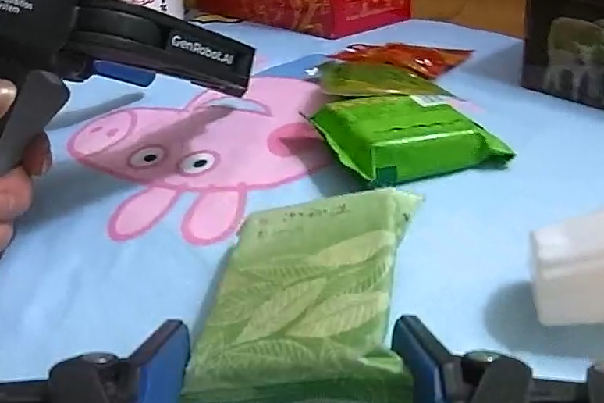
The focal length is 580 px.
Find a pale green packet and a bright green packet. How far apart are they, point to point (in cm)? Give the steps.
Pale green packet: pixel (295, 326), depth ≈ 13.7 cm
Bright green packet: pixel (395, 139), depth ≈ 24.8 cm
Offset in the image plane ≈ 7.1 cm
Depth offset = 24.8 - 13.7 = 11.1 cm
Straight-line distance = √(offset in the image plane² + depth offset²) = √(7.1² + 11.1²) = 13.2 cm
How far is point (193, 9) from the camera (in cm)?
62.2
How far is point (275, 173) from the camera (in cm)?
27.3
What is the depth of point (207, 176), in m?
0.278
